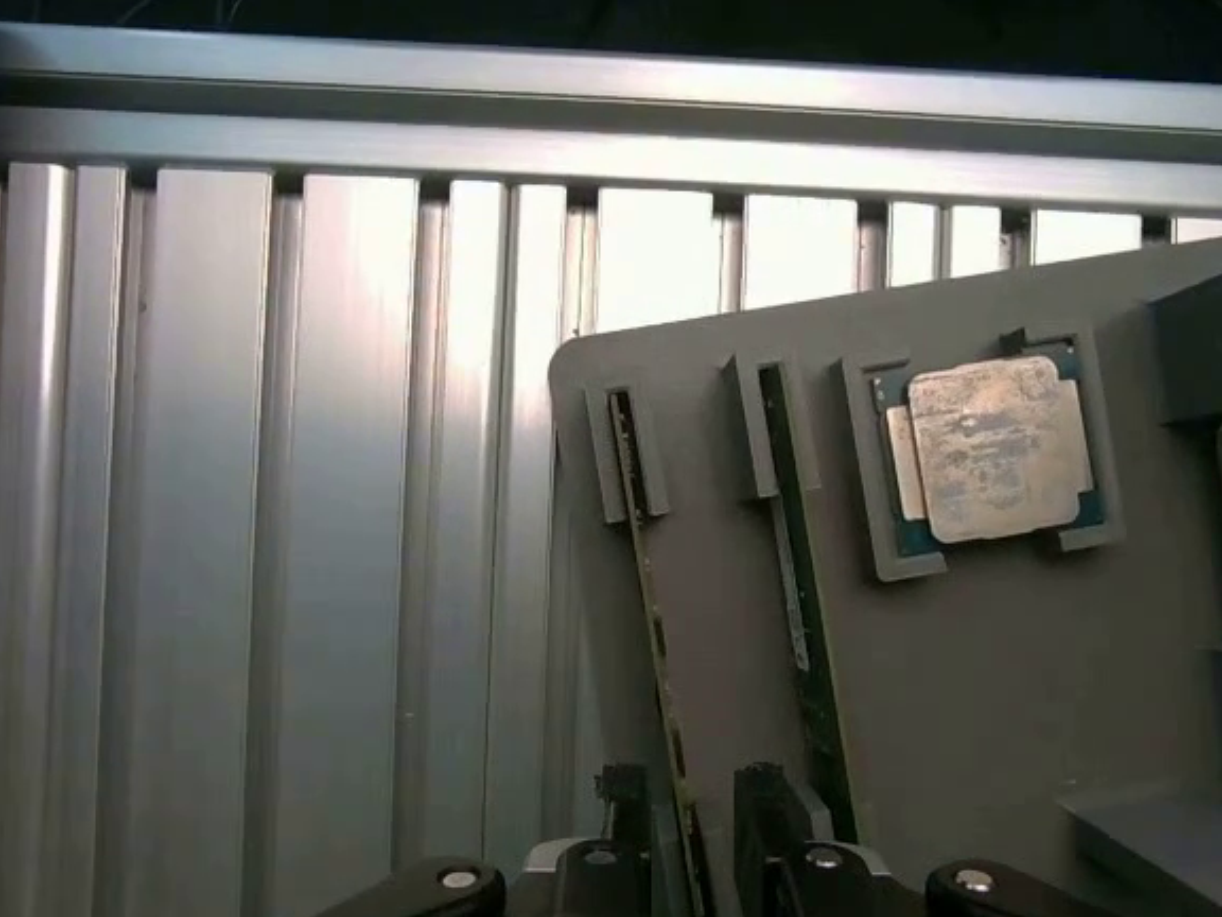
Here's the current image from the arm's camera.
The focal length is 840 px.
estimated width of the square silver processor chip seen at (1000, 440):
4.3 centimeters
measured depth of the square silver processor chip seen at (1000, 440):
20.6 centimeters
